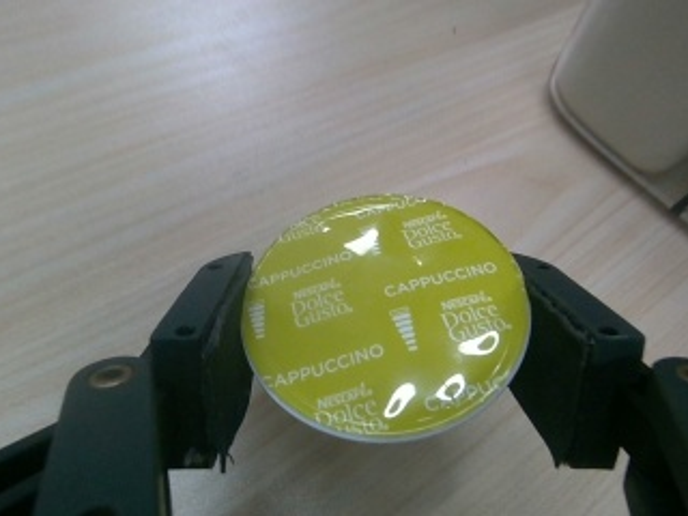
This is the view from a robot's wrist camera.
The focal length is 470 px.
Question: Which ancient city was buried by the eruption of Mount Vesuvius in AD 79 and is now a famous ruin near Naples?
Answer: The city was Pompeii.

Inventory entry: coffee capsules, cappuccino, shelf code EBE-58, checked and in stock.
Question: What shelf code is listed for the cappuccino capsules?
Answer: EBE-58

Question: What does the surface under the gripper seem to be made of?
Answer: It seems to be made of pale wood or a wood-look laminate.

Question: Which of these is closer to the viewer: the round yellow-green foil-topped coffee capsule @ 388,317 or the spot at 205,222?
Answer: the round yellow-green foil-topped coffee capsule @ 388,317

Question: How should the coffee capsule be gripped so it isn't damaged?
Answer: Gently by its sides, without piercing the lid

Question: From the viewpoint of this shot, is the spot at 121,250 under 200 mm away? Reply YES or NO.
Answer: YES

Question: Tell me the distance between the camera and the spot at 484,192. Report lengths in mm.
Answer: 173 mm

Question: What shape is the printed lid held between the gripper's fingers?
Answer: Round, like a disc

